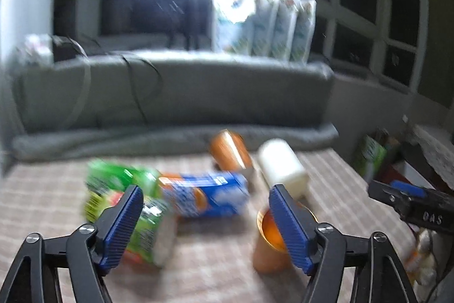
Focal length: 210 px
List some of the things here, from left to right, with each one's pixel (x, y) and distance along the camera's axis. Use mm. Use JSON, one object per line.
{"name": "green snack package", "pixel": [103, 176], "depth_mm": 282}
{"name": "green snack package", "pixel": [152, 240], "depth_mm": 186}
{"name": "blue snack package", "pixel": [222, 194], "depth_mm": 276}
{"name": "orange paper cup", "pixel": [229, 150], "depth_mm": 372}
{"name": "orange paper cup", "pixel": [271, 255], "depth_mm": 186}
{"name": "white cylindrical container", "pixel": [279, 164], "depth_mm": 335}
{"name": "green snack package", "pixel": [370, 155], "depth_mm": 600}

